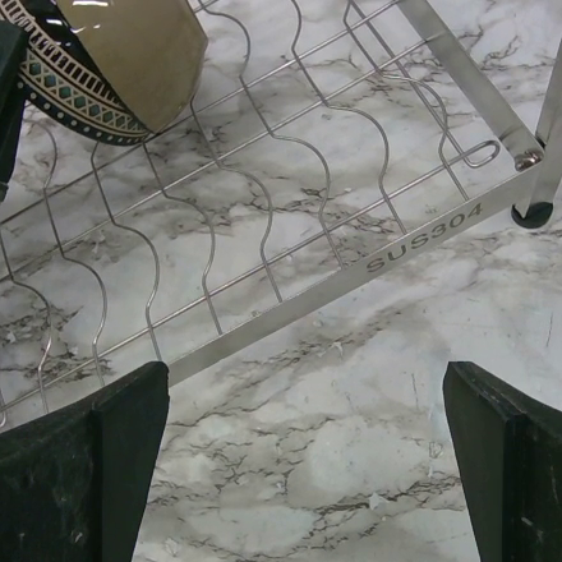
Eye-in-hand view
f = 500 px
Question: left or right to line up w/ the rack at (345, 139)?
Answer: right

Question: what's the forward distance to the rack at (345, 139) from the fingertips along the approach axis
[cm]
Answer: 23

